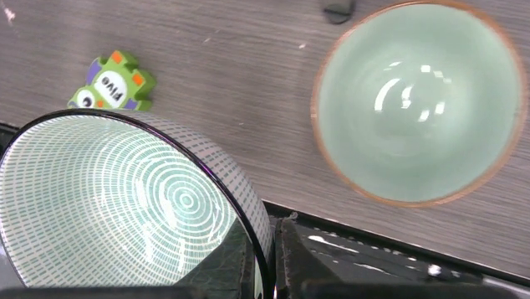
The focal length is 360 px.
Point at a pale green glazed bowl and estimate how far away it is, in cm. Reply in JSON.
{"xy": [419, 102], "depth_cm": 25.0}
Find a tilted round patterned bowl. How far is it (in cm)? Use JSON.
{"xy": [125, 203], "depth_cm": 16.2}
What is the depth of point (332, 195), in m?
0.295
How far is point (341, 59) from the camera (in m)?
0.220
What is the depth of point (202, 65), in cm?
29.6
